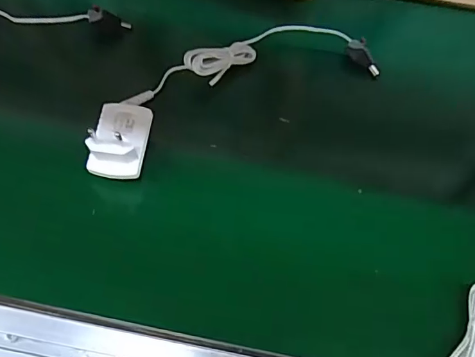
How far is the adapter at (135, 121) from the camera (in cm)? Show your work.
Endpoints: (87, 156), (365, 39)
True size ≈ 26.3 cm
Apparent size = sqrt((365 - 87)^2 + (156 - 39)^2) = 302 px
Focal length ≈ 450 px
Distance = focal length * true size / apparent size = 450 * 26.3 / 302 = 39.2 cm
